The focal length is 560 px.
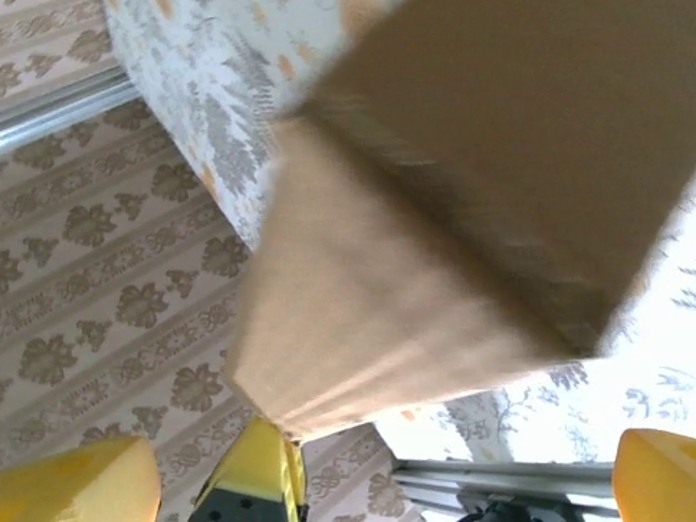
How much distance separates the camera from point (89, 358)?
0.776 m

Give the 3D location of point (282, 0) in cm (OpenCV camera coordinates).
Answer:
(-4.4, -17.8, 38.0)

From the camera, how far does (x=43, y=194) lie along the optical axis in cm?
82.7

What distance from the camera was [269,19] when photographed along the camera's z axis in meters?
0.406

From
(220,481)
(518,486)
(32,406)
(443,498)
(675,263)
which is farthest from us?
(32,406)

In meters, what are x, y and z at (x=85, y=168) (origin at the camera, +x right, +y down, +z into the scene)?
(-0.390, -0.138, 0.852)

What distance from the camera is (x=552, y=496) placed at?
445 millimetres

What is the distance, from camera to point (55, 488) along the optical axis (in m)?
0.075

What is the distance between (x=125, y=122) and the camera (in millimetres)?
889

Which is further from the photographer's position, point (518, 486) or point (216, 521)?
point (518, 486)

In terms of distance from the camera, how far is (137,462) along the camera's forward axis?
91 mm

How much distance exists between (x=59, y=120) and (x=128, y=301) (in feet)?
0.972

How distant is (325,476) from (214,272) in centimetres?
33.6

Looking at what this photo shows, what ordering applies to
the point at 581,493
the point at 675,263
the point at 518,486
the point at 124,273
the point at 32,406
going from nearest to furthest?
the point at 675,263
the point at 581,493
the point at 518,486
the point at 32,406
the point at 124,273

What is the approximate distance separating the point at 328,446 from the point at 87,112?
62.0cm

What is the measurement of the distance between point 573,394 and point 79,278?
691 millimetres

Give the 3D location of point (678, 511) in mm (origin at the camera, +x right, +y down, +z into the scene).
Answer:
(45, 34, 74)

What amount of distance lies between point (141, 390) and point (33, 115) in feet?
1.399

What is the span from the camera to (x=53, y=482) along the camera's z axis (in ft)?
0.254

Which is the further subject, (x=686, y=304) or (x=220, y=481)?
(x=220, y=481)

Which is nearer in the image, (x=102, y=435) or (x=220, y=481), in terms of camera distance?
(x=220, y=481)

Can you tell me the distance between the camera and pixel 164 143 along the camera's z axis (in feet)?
2.936

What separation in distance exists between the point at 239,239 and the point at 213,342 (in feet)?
0.534
